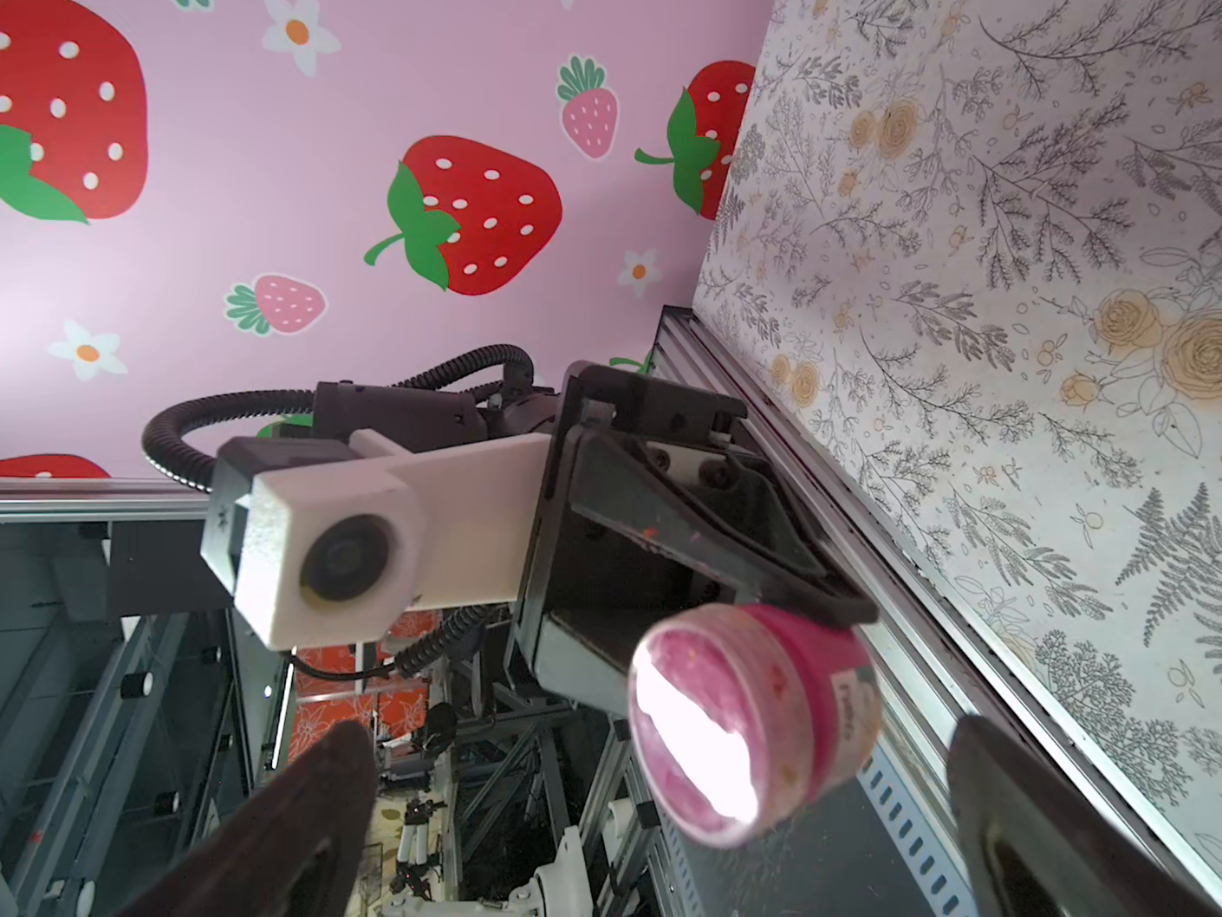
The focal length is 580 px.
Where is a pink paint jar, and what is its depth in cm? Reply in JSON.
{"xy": [755, 692], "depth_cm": 9.0}
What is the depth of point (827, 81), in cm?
52.3
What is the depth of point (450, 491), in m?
0.157
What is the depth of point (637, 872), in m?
0.820
